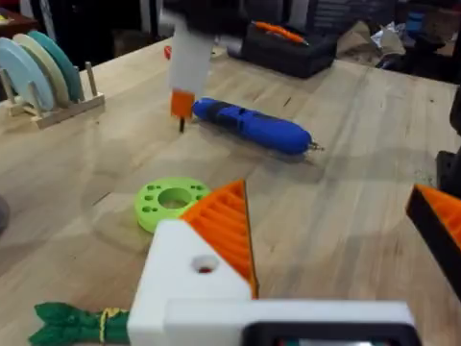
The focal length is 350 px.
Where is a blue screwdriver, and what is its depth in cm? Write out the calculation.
Location: (270, 131)
Opposite edges: (253, 140), (262, 113)
Apparent size = √((262 - 253)² + (140 - 113)²) = 28 px
Physical size ≈ 4.4 cm
Depth = focal length · physical size / apparent size = 350 · 4.4 / 28 = 55.0 cm
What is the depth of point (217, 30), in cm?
26.4
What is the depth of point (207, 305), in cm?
10.3
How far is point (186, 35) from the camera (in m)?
0.275
